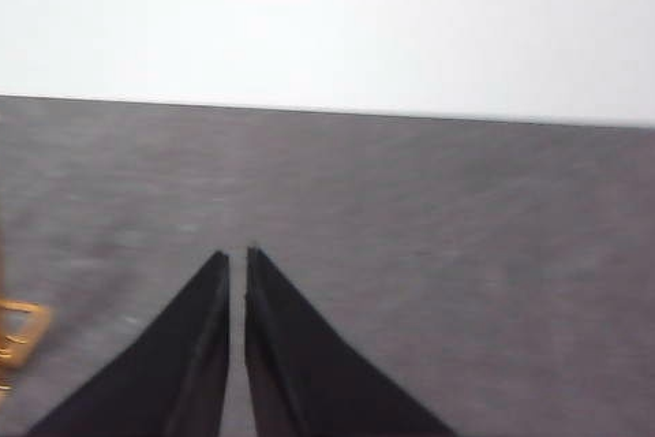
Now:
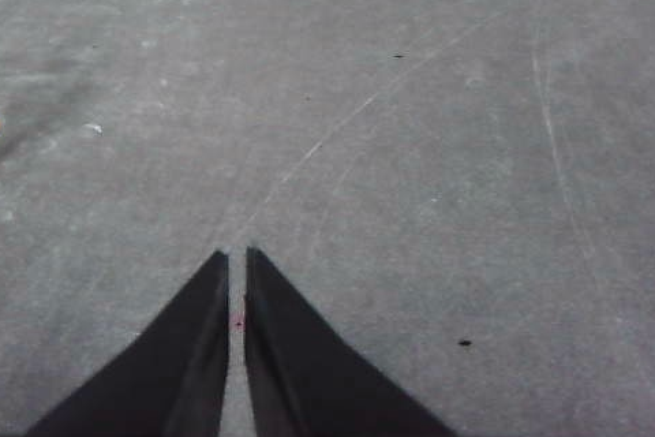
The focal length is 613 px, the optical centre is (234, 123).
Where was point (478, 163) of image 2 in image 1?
[493, 383]
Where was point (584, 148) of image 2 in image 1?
[596, 370]
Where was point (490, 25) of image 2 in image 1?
[508, 222]
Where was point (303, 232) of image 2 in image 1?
out of view
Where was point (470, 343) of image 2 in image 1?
out of view
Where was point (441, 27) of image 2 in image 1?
[461, 223]
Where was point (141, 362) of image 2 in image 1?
on the gripper
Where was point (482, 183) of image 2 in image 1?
[496, 407]
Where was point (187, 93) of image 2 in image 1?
hidden
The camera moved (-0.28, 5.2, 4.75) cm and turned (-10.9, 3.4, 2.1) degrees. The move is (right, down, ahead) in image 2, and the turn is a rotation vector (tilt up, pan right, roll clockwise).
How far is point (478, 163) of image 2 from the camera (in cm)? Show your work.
Same point in image 1: (493, 383)
Lens distortion: small
With the camera's turn undone = (493, 383) rotated by (10.9, -3.4, -2.1) degrees = (444, 242)
Parallax in y = 242 − 163 = 79 px
Pixels from centre = 242 − 123 = 119 px
Depth = (focal length × move down − pixels from centre × move ahead) / parallax = (613 × 5.2 − 119 × 4.75) / 79 = (3187.6 − 565.25) / 79 = 2622.35 / 79 = 33.2 cm
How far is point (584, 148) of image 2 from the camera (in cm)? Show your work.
Same point in image 1: (596, 370)
Lens distortion: small
With the camera's turn undone = (596, 370) rotated by (10.9, -3.4, -2.1) degrees = (537, 226)
Parallax in y = 226 − 148 = 78 px
Pixels from centre = 226 − 123 = 103 px
Depth = (focal length × move down − pixels from centre × move ahead) / parallax = (613 × 5.2 − 103 × 4.75) / 78 = (3187.6 − 489.25) / 78 = 2698.35 / 78 = 34.6 cm
